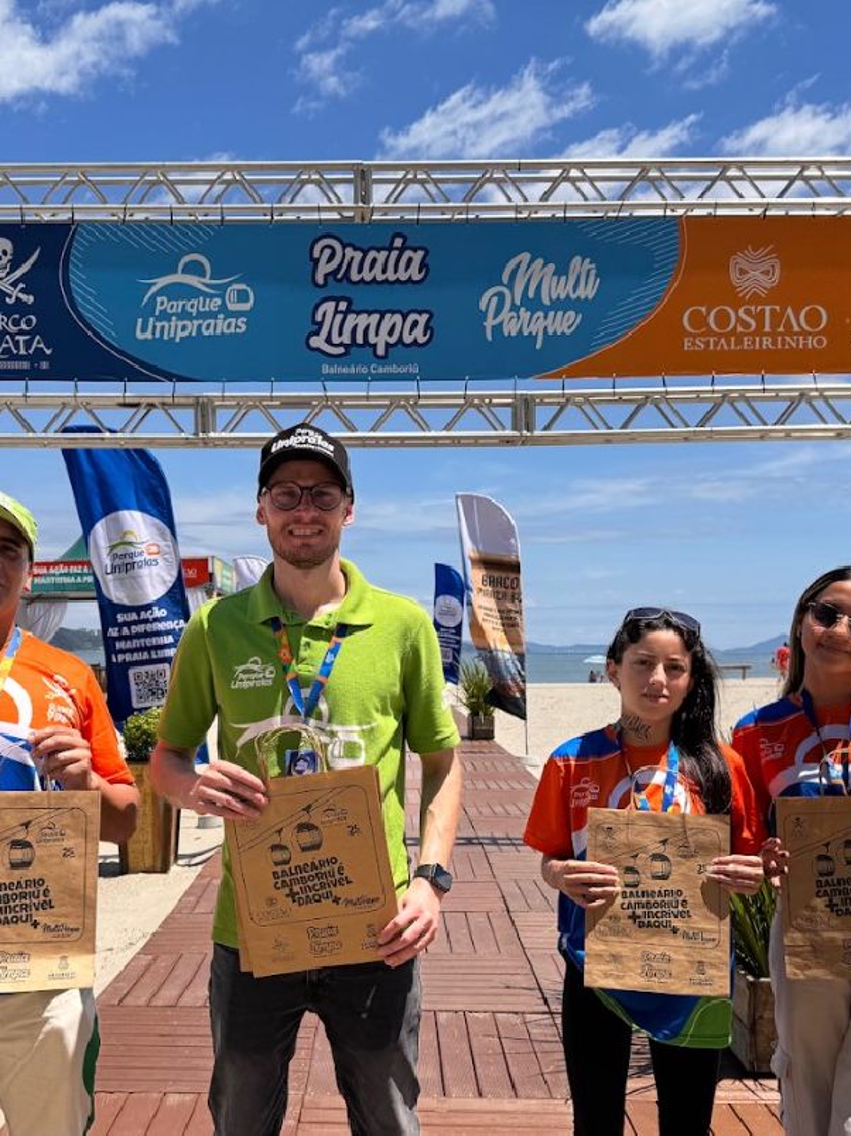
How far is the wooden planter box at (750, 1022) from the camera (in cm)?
399.4
